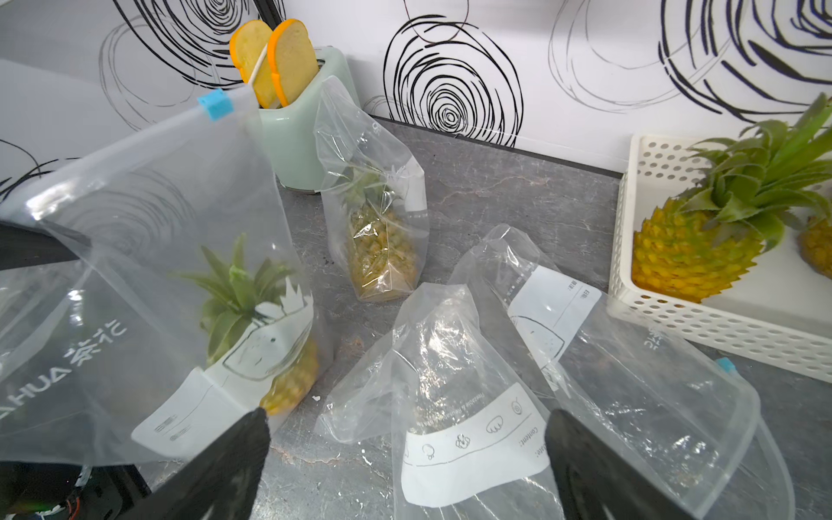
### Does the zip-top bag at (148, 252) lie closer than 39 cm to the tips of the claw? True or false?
True.

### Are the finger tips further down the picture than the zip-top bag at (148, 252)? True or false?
True.

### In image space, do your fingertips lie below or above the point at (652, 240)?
Below.

